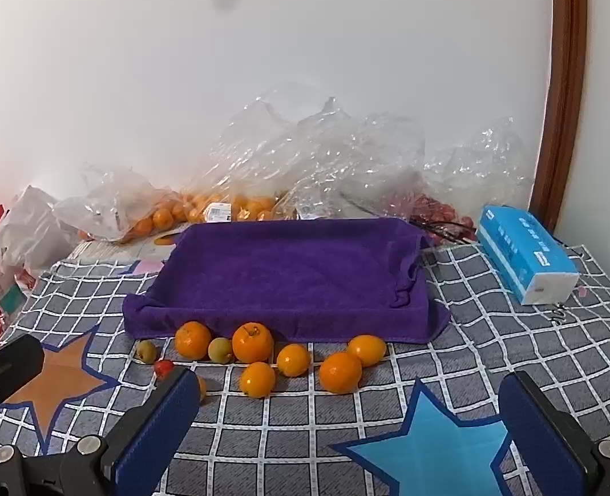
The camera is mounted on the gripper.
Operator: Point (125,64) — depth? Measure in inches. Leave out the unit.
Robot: 21.8
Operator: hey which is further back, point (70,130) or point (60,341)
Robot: point (70,130)
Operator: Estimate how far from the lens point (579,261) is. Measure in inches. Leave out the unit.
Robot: 17.9
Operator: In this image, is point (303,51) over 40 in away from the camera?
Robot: No
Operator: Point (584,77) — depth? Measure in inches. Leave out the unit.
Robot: 17.6
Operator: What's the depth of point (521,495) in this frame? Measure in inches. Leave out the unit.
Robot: 7.3
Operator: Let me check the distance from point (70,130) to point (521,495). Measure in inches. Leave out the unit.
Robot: 36.7
